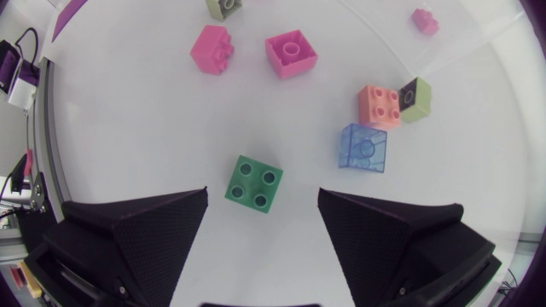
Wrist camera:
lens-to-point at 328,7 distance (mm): 171
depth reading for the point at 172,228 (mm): 64
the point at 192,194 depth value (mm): 82
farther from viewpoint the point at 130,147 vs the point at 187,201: point at 130,147
